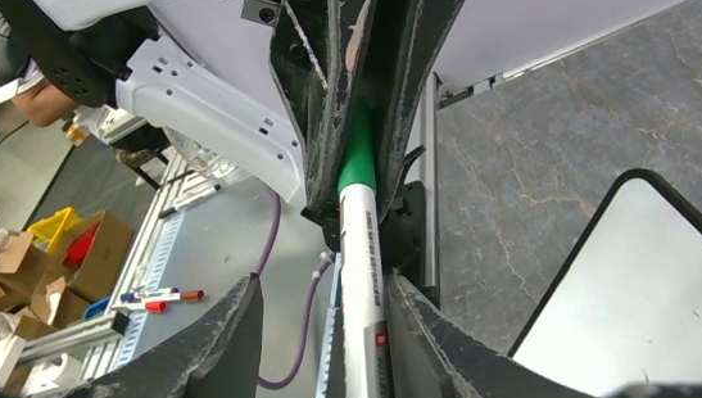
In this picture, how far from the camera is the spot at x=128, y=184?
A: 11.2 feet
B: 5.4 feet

A

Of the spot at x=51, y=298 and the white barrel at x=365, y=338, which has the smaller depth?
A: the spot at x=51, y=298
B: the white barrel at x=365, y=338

B

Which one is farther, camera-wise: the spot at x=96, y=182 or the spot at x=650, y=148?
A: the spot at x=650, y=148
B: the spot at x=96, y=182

B

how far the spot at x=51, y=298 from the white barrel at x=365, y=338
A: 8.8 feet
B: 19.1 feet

A

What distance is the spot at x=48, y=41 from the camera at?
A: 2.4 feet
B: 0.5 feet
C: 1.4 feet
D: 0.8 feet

C

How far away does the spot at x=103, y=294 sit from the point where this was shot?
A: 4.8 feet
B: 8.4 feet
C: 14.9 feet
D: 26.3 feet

B

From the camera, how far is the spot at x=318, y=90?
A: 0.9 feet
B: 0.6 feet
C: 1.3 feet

B

